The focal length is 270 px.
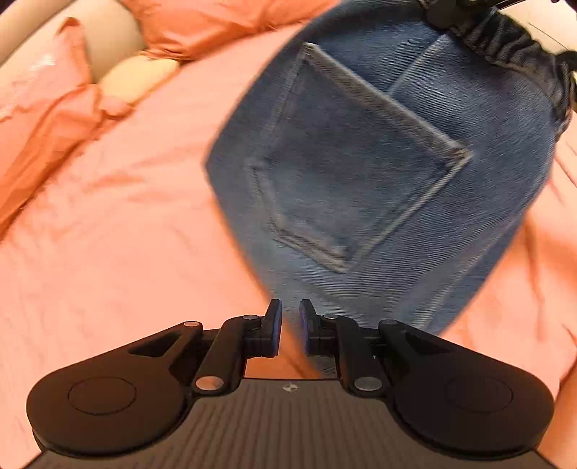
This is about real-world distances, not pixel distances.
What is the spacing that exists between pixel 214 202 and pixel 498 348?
0.364 m

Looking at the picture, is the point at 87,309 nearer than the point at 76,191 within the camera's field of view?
Yes

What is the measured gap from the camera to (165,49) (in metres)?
0.523

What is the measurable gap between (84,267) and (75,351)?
127 mm

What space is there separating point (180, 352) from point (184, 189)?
30.8 centimetres

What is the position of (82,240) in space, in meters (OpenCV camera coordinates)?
(-0.336, -0.002, 0.336)

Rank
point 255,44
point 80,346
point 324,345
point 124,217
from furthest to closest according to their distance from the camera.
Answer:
point 255,44
point 124,217
point 80,346
point 324,345

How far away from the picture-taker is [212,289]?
10.52 inches

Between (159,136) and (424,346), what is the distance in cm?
48.9

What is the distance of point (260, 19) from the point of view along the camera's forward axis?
549 mm

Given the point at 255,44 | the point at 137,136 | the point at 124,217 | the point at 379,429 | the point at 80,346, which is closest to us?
the point at 379,429

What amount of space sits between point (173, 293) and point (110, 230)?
16.8cm

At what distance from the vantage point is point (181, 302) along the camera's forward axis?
0.266 metres

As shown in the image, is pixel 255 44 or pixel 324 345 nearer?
pixel 324 345

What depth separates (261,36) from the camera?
0.571m

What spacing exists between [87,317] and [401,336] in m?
0.371

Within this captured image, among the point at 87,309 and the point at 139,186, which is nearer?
the point at 87,309

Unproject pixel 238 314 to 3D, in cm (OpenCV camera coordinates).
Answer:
(-5.0, 7.2, 25.1)

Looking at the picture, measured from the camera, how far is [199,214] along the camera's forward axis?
313 millimetres

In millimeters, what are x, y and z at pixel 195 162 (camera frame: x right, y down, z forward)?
(-137, -115, 360)

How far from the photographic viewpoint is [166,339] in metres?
0.079

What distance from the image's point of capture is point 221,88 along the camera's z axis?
0.452 metres

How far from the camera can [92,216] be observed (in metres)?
0.354
